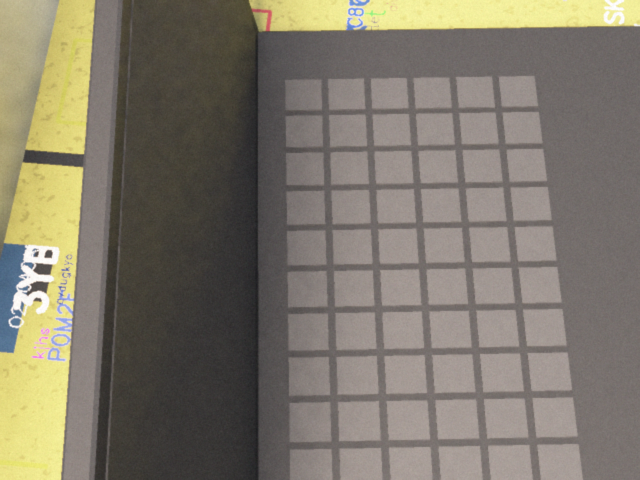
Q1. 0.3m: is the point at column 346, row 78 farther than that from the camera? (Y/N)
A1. Y.

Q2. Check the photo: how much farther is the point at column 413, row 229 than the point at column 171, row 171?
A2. 0.147m.

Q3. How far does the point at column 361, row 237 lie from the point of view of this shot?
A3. 0.542m.

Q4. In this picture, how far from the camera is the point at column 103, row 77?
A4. 0.347m.

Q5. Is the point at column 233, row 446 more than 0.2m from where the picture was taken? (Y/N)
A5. Y.

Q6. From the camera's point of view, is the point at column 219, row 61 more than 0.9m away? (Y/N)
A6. N.

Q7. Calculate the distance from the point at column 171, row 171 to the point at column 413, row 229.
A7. 0.170m.

